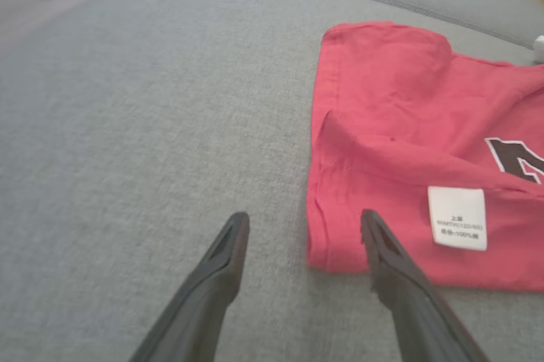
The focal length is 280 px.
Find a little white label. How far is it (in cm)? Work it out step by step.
Location: (456, 203)
Endpoints: (430, 218), (485, 218)
Span in pixels = 485 - 430 = 55 px
Physical span ≈ 2.6 cm
Depth = focal length · physical span / span in pixels = 280 · 2.6 / 55 = 13.2 cm
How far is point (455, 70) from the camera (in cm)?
22.5
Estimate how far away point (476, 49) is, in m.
0.296
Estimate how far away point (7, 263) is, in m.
0.113
